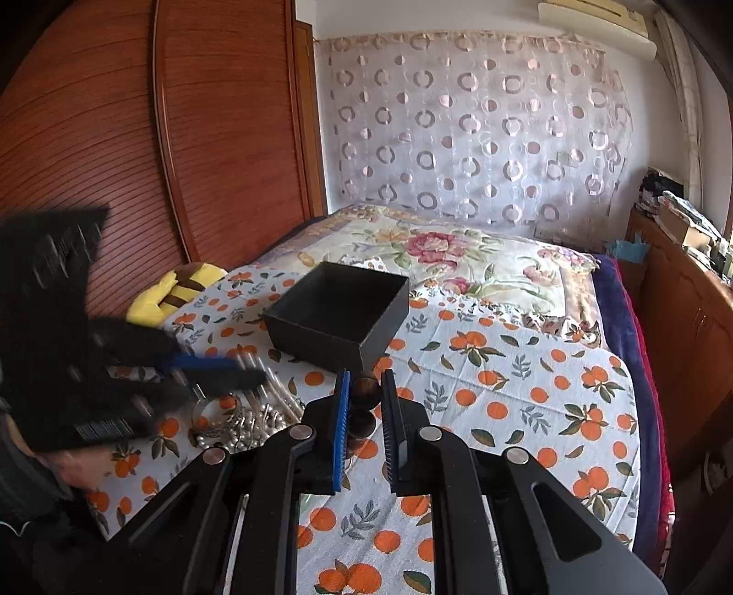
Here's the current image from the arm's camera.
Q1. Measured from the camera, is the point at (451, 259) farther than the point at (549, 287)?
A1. Yes

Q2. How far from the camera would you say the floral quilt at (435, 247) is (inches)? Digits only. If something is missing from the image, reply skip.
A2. 44.9

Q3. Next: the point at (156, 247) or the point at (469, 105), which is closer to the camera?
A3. point at (156, 247)

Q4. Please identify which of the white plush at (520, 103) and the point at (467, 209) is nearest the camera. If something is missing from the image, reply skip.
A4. skip

